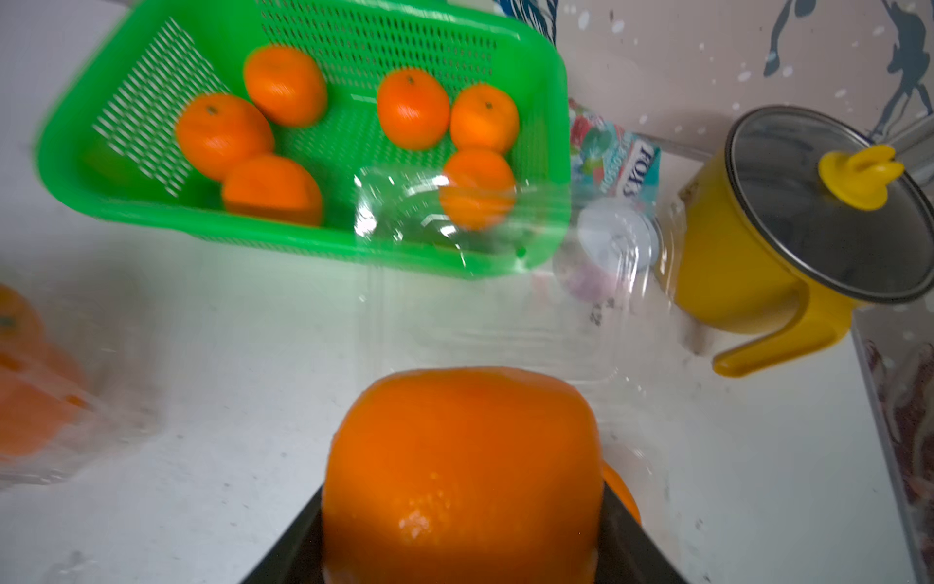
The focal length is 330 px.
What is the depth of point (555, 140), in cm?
28.0
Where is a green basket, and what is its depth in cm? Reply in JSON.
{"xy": [115, 169], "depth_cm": 25.2}
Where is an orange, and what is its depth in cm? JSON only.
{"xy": [462, 495], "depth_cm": 6.1}
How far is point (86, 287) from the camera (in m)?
0.282
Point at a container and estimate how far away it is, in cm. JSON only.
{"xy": [809, 236], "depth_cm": 23.2}
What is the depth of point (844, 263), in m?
0.227
